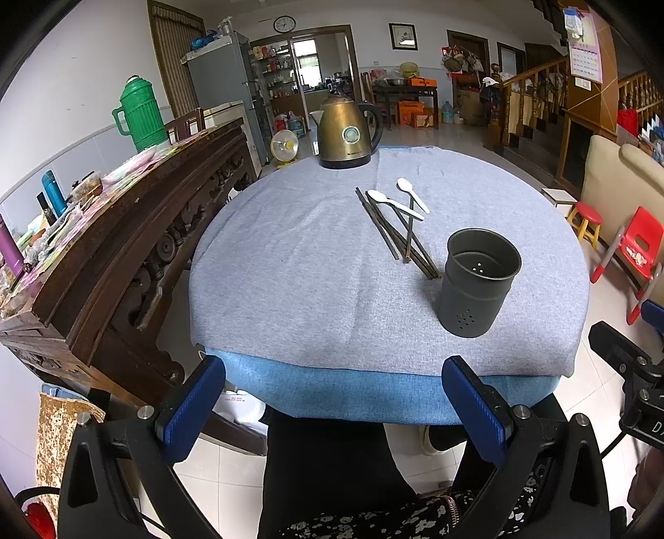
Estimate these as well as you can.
[request] Find the depth of point (x=372, y=155). Measure in cm.
[reply] About 74.3 centimeters.
[request] Tell me the distance from the camera to point (x=360, y=412). Measure in cm.
[reply] 22.9 centimeters, roughly.
[request] I want the depth gap: how far behind point (x=373, y=420) is point (x=228, y=93)? Measure in cm.
[reply] Something like 188.0 centimeters.
[request] What depth does the camera see point (x=370, y=285) at? Measure in cm.
[reply] It's about 34.7 centimeters away.
[request] Point (x=502, y=149) — depth? Measure in cm.
[reply] It's 233.0 centimeters away.
[request] how far is point (x=228, y=93) from point (x=350, y=69) in real life
Measure in cm.
[reply] They're about 264.7 centimeters apart.
[request] For this image, determine the depth of point (x=350, y=69). Measure in cm.
[reply] Looks like 339.0 centimeters.
